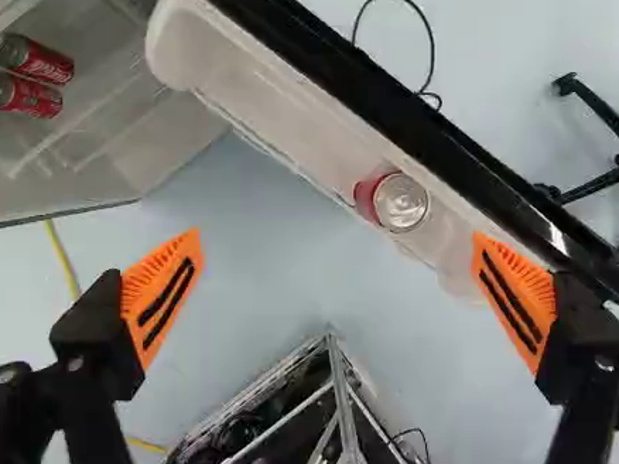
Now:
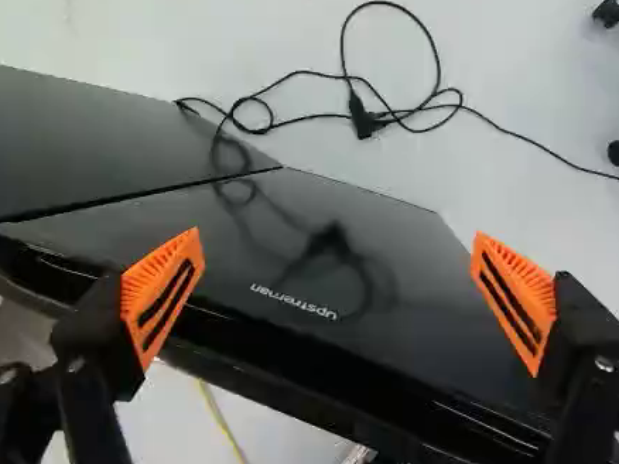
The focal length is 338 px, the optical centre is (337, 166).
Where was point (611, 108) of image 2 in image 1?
[544, 158]
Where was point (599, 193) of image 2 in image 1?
hidden
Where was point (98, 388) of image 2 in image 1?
on the gripper
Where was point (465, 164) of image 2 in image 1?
hidden
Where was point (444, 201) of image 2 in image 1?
hidden
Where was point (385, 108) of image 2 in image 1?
hidden
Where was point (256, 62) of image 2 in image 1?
out of view
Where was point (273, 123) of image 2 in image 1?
hidden
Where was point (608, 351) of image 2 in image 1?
on the gripper
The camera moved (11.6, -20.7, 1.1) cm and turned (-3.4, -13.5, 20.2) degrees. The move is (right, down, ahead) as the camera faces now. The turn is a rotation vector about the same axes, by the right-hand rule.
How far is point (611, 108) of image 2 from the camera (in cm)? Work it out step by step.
Same point in image 1: (544, 158)
Lens distortion: small
With the camera's turn undone = (544, 158) rotated by (3.4, 13.5, -20.2) degrees = (652, 32)
Disparity in y = 32 − 108 = -76 px
Pixels from centre = 32 − 166 = -134 px
Depth = (focal length × move down − pixels from centre × move ahead) / disparity = (338 × (-20.7) − (-134) × 1.1) / (-76) = (-6996.6 − (-147.4)) / (-76) = -6849.2 / (-76) = 90.1 cm
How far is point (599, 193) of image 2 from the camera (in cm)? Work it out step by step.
Same point in image 1: hidden, so can't triangulate
Depth ≈ 92.0 cm
